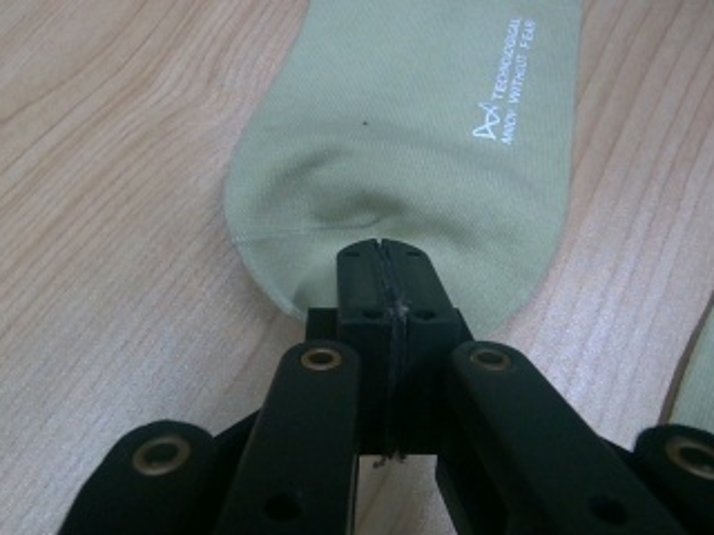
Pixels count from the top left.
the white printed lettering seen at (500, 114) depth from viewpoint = 115 mm
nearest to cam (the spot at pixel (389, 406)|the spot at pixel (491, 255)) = The spot at pixel (389, 406)
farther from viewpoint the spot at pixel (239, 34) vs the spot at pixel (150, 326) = The spot at pixel (239, 34)
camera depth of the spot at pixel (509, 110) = 120 mm
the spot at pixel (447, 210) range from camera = 101 mm
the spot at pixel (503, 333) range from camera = 102 mm
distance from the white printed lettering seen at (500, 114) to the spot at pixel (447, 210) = 31 mm
